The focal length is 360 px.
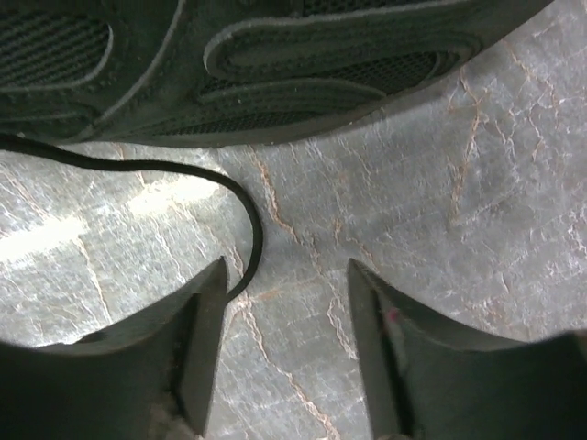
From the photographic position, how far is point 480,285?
0.167 metres

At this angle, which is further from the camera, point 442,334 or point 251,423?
point 251,423

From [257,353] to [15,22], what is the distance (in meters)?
0.163

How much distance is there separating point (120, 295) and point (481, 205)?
0.171 metres

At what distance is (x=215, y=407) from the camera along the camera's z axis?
200mm

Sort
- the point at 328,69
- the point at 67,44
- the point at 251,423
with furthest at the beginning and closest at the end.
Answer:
the point at 251,423
the point at 328,69
the point at 67,44

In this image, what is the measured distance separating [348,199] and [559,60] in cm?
9.3

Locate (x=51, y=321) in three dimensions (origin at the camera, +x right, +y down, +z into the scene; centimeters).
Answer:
(-12.2, 5.1, 18.1)

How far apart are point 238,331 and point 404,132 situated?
0.122 metres

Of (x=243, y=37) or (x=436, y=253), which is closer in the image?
(x=243, y=37)

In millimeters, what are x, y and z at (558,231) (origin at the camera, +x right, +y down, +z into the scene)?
(117, 5, 156)

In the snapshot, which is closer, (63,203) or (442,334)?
(442,334)

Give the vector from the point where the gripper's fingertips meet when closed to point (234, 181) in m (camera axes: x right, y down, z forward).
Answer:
(-0.022, -0.037, 0.003)

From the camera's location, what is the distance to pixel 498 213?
15.4cm

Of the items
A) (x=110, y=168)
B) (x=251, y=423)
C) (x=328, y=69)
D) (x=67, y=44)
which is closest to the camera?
(x=67, y=44)

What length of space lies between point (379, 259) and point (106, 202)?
12.4cm

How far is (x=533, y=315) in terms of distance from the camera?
17.3 cm

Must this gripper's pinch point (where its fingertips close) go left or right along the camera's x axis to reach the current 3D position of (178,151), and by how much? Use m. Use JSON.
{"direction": "left", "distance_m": 0.045}

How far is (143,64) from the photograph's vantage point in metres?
0.076

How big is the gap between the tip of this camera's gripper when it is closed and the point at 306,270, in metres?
0.020

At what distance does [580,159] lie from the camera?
145 mm

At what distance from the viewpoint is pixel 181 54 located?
0.249ft

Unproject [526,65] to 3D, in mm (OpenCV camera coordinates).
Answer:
(88, -58, 132)

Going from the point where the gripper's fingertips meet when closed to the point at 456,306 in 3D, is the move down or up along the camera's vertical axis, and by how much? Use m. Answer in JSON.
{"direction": "down", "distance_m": 0.021}

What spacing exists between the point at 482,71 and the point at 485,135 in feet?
0.079

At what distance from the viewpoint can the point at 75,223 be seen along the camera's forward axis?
16.0 cm

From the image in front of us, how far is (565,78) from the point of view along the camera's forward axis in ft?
0.439
